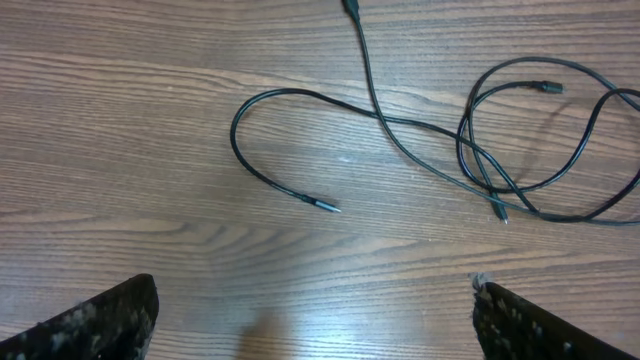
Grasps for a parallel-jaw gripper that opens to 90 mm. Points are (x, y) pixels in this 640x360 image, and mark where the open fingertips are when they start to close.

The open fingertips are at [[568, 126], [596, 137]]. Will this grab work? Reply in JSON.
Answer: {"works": true}

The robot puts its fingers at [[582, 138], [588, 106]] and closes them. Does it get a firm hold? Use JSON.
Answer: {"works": false, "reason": "too_narrow"}

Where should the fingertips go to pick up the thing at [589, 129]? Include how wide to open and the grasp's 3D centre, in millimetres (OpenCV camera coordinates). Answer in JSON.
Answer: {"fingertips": [[570, 120], [600, 124]], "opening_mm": 34, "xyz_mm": [289, -63, 352]}

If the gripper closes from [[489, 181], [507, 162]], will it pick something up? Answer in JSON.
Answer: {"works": true}

